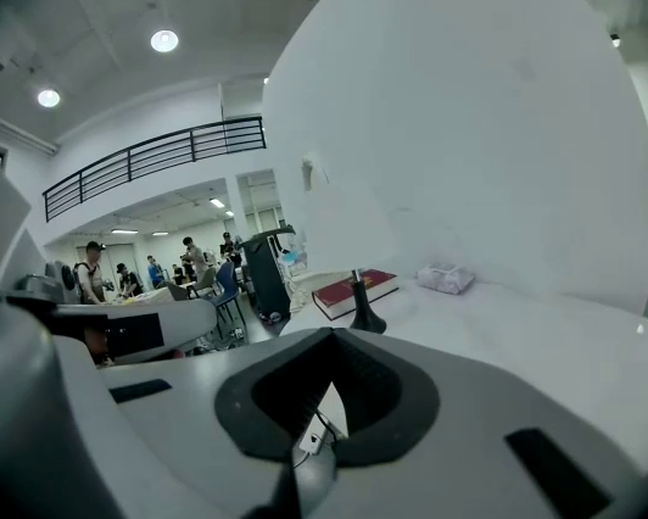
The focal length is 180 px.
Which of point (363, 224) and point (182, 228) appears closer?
point (363, 224)

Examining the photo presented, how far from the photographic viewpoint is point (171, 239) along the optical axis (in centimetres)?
556.1

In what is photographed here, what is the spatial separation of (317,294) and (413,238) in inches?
17.91

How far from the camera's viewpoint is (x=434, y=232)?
613 millimetres

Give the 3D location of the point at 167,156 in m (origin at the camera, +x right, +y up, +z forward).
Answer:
(-3.358, 2.077, 2.877)

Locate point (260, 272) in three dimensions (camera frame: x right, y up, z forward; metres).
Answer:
(-0.755, -0.158, 2.131)

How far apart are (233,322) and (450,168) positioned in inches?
109.13

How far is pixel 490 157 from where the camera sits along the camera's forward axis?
342mm

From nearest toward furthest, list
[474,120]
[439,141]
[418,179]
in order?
[474,120], [439,141], [418,179]

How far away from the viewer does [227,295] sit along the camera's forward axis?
2.212m

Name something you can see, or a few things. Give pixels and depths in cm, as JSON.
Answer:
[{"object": "thin stem", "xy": [358, 291], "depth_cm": 44.9}]

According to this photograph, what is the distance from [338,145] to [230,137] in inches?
141.11

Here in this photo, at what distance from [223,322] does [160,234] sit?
549.2 centimetres

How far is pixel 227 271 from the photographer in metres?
2.243

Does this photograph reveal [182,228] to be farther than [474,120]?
Yes

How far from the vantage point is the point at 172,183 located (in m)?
2.958

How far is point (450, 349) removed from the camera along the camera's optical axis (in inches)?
12.40

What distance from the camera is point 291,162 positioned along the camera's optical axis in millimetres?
1981
